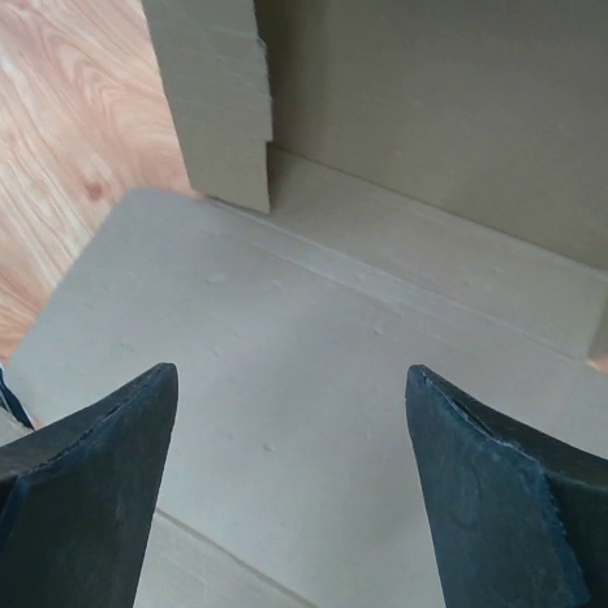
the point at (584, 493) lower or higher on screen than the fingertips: lower
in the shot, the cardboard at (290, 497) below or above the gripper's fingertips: below
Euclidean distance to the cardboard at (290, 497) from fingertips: 151 mm
